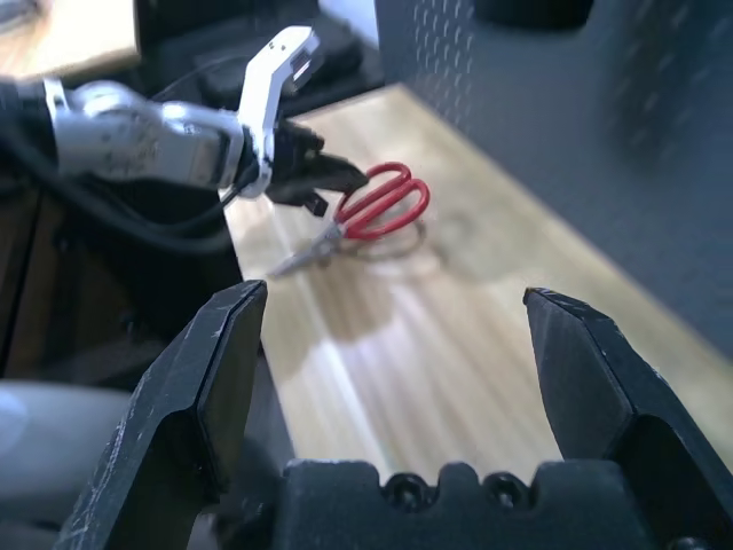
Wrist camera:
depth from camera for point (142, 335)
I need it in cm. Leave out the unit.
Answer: 115.3
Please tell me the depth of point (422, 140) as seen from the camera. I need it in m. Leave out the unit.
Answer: 0.555
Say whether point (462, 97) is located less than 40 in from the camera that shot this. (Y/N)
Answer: Y
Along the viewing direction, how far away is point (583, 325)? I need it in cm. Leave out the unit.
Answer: 9.7
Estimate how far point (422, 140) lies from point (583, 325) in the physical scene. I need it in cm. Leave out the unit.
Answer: 49.2
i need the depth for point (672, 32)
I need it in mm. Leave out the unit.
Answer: 259
